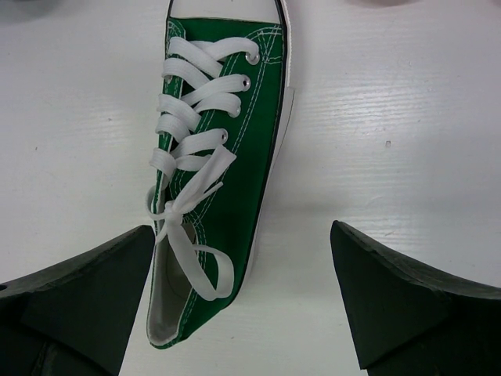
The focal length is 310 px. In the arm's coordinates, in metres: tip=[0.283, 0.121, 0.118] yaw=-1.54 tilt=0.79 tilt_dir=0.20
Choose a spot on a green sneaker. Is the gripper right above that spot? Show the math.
Green sneaker: at (227, 98)
Where the gripper would land: (262, 207)
Error right in the picture ≈ -0.013 m
Error up in the picture ≈ 0.067 m
Picture right, in the arm's axes = (cos(yaw), sin(yaw)) = (cos(-1.54), sin(-1.54)) = (0.031, -1.000)
Picture up, in the arm's axes = (-sin(yaw), cos(yaw)) = (1.000, 0.031)
Move = error right × picture right + error up × picture up = -0.013 × (0.031, -1.000) + 0.067 × (1.000, 0.031) = (0.067, 0.015) m
Target = tip + move = (0.283, 0.121) + (0.067, 0.015) = (0.350, 0.136) m
Length of the move = √(0.067² + 0.015²) = 0.069 m
Lined up (within 0.02 m)? 0.069 ≥ 0.02, so no
